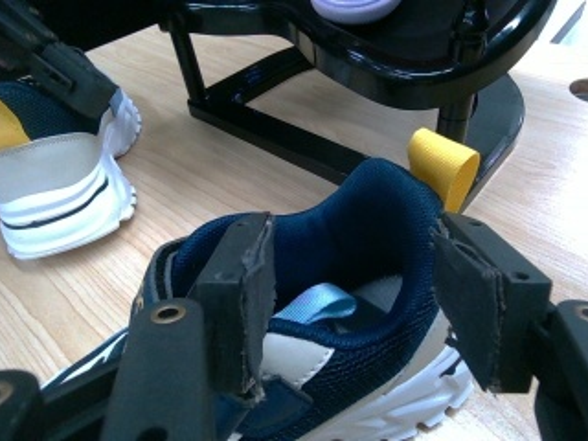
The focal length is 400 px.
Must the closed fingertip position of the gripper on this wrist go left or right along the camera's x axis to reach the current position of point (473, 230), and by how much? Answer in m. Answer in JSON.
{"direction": "right", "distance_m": 0.024}

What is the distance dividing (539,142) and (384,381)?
25.7cm

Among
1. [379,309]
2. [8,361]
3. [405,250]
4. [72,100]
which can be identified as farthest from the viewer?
[72,100]

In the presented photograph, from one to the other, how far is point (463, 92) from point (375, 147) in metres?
0.131

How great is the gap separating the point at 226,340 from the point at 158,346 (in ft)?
0.054

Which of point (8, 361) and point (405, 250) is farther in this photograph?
point (8, 361)

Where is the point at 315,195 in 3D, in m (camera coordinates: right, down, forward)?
(0.016, -0.018, 0.284)

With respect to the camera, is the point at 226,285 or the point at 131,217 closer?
the point at 226,285

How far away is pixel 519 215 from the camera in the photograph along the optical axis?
0.808 feet

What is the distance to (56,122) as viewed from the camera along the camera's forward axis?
0.853 ft

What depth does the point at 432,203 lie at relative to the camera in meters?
0.123

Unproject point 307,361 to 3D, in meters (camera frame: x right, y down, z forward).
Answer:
(0.004, 0.039, 0.111)

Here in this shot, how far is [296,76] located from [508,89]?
202 mm

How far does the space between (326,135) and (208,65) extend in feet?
0.665

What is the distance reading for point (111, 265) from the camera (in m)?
0.261

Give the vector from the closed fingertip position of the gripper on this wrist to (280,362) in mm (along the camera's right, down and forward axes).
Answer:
(-20, 31, -2)

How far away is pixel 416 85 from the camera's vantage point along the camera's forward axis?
0.184 metres

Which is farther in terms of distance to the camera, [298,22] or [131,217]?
[131,217]

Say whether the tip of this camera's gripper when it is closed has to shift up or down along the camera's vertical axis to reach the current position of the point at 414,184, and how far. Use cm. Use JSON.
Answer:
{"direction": "up", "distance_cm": 2.0}

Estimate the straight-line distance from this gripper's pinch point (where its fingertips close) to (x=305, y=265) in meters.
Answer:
0.059

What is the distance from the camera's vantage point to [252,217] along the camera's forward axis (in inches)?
4.05

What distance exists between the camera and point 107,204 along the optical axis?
272 mm

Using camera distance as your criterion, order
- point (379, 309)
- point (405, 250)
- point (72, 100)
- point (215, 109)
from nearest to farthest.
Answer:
point (405, 250)
point (379, 309)
point (72, 100)
point (215, 109)

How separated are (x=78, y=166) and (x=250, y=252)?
225 millimetres

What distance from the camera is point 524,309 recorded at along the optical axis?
68mm

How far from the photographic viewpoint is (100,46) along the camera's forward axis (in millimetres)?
530

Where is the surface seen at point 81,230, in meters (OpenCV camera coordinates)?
(-0.135, 0.006, 0.262)
